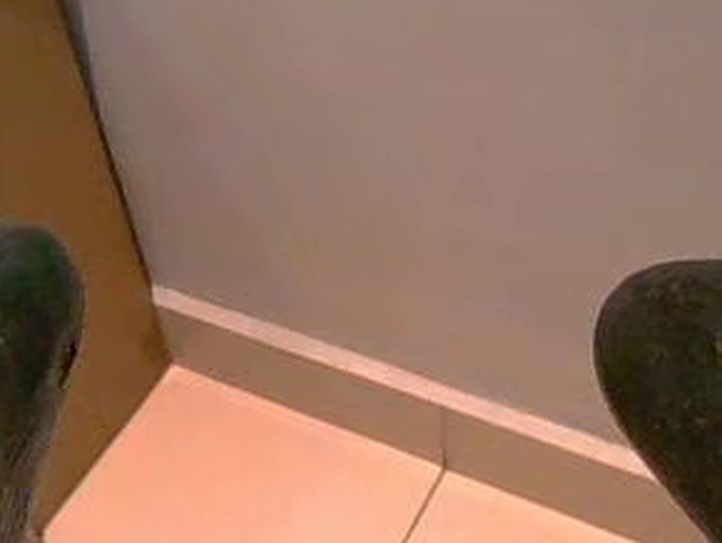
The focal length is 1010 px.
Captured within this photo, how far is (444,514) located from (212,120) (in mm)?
391

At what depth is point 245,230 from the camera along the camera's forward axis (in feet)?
2.85

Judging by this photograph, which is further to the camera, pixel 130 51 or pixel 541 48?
pixel 130 51

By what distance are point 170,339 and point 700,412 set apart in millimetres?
971

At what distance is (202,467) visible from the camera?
36.94 inches

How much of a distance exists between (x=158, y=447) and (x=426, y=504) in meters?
0.26

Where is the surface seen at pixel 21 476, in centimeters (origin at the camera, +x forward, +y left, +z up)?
(7.9, 2.7, -1.6)

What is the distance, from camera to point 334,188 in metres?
0.78

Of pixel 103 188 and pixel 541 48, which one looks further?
pixel 103 188

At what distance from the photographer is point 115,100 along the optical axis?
83.9cm

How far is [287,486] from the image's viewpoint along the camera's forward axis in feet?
3.01

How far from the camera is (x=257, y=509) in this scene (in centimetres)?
90.4

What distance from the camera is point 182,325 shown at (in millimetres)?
1001

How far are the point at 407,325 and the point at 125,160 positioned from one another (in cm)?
28.8

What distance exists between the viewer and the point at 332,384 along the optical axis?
93.8 centimetres

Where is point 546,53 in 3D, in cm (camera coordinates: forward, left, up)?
(60.4, -10.8, 13.0)

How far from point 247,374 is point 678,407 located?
0.92 meters

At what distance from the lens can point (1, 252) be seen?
85 mm

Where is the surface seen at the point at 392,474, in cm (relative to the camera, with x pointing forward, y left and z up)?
(92.1, -2.5, -18.2)

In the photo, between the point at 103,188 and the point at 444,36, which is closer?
the point at 444,36

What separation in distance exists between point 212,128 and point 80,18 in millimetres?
139
